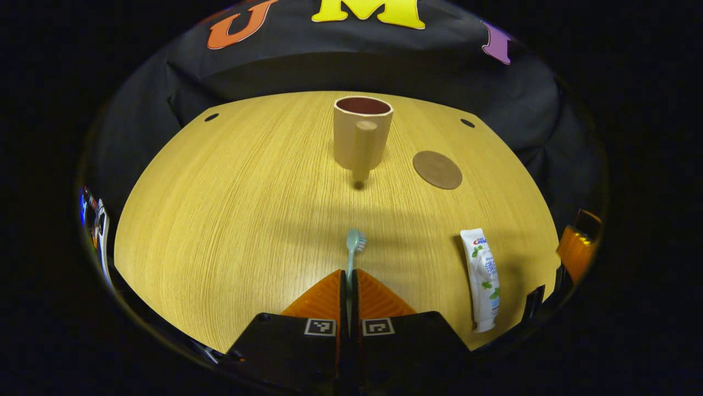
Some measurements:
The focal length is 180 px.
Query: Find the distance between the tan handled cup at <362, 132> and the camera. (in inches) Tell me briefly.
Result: Approximately 5.7 inches.
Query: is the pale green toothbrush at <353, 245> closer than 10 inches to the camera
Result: yep
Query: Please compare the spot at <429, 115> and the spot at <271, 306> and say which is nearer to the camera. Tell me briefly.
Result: The spot at <271, 306> is closer.
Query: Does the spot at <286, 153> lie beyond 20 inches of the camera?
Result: nope
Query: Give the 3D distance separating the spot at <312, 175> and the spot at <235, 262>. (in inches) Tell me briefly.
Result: Roughly 6.0 inches in a straight line.
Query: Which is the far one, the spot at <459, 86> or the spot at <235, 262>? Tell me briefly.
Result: The farther one is the spot at <459, 86>.
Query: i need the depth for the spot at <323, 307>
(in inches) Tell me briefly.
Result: Around 3.4 inches.
